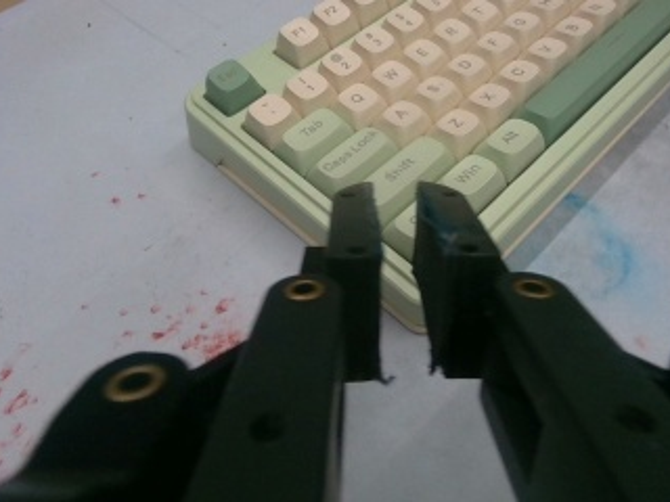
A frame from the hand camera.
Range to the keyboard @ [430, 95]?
~17.2 cm

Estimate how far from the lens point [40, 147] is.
~24.4 cm

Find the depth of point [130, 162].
~22.6 cm

